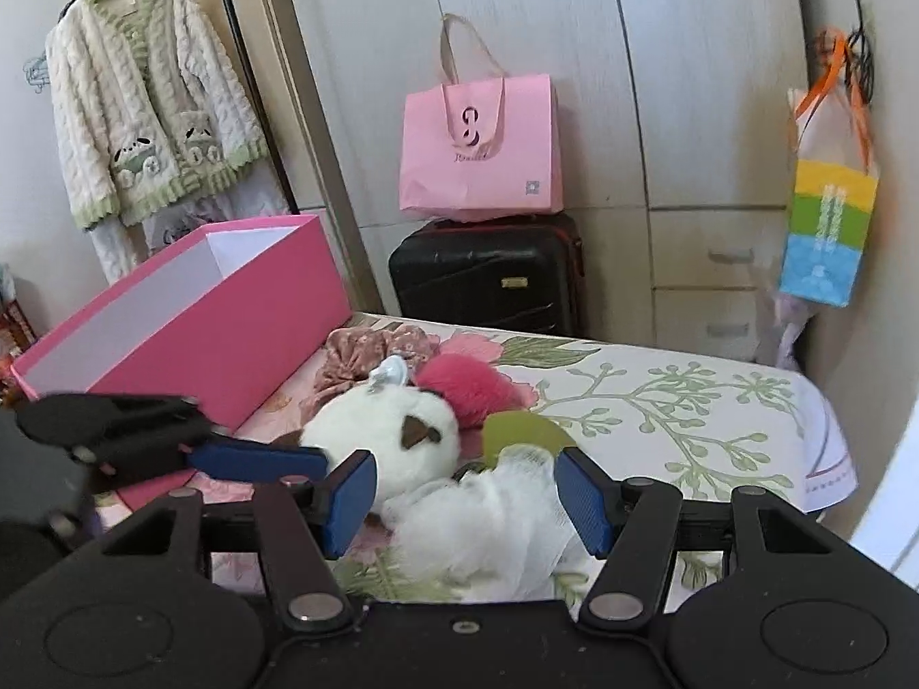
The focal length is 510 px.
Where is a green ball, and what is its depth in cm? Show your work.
Location: (520, 430)
Edge pixels: (481, 442), (562, 429)
Apparent span = sqrt((562 - 481)^2 + (442 - 429)^2) = 82 px
Physical span ≈ 4.5 cm
Depth = focal length * physical span / apparent span = 510 * 4.5 / 82 = 28.0 cm
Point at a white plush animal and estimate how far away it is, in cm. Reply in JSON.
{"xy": [391, 441], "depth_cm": 25.7}
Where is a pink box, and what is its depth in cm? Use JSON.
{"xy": [200, 323], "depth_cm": 34.0}
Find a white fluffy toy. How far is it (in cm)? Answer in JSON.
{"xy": [493, 522], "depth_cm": 20.8}
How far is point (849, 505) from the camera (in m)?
0.477
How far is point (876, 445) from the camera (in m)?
0.422
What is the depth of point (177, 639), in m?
0.043
